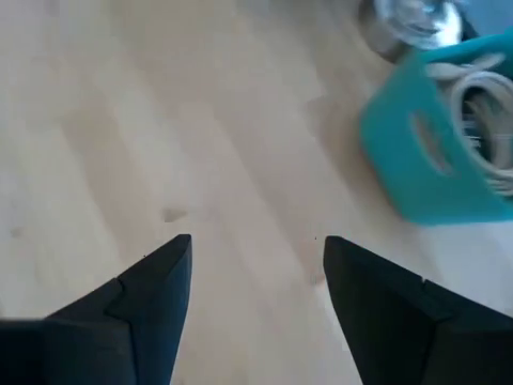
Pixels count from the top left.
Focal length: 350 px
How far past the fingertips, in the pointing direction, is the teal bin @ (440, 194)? 19.6 centimeters.
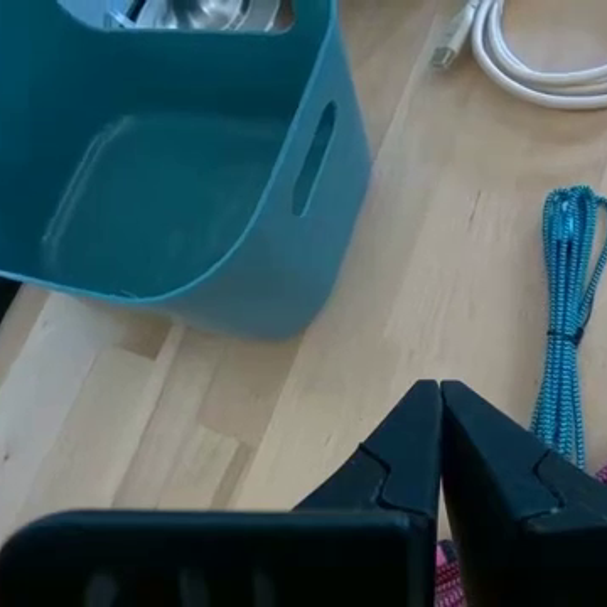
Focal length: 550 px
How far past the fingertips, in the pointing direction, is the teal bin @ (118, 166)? 33.9 centimeters.
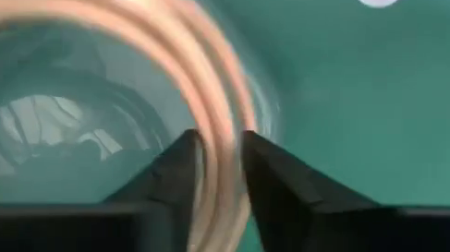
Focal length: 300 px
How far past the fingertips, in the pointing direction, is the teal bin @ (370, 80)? 4.1 centimeters.
